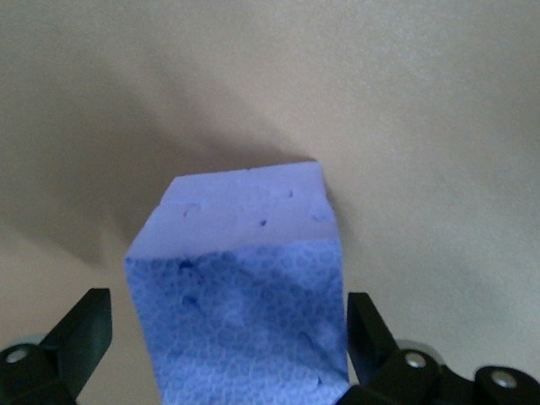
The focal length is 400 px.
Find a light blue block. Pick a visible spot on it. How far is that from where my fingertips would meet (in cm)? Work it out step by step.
Where the fingertips would meet: pixel (229, 312), depth ≈ 16.4 cm
Light blue block: pixel (234, 262), depth ≈ 10.3 cm
Forward = object depth − fingertip depth = 10.3 − 16.4 = -6.1 cm
Right of the fingertips ≈ 0.5 cm
Down from the fingertips ≈ -3.6 cm
Straight-line distance = √(forward² + right² + down²) = √((-6.1)² + 0.5² + (-3.6)²) = 7.1 cm
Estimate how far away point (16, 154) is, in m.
0.163
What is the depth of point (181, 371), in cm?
11.6
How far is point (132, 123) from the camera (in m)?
0.157
